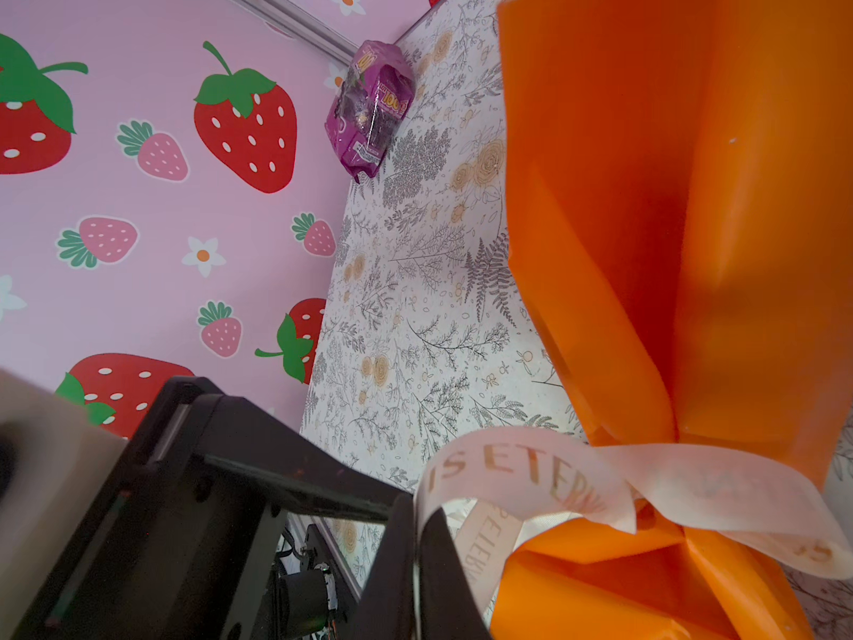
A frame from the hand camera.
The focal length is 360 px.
**Question:** To give the crinkly purple packet at column 377, row 89 more sideways clearance from the ribbon at column 540, row 478, which way should the crinkly purple packet at column 377, row 89 be slid in the image, right or left?
1: right
2: left
**Answer:** 2

**Question:** If I want a cropped picture showing the crinkly purple packet at column 377, row 89 without the ribbon at column 540, row 478, should I cut from the left or right side?
1: left
2: right
**Answer:** 2

**Question:** If they were matching objects, which would take up more pixels in this wrist-camera shot, the ribbon at column 540, row 478 or the crinkly purple packet at column 377, row 89?
1: the ribbon
2: the crinkly purple packet
**Answer:** 1

**Question:** Would the crinkly purple packet at column 377, row 89 need a longer hook than the ribbon at column 540, row 478 to pull it in to the camera?
1: yes
2: no
**Answer:** 1

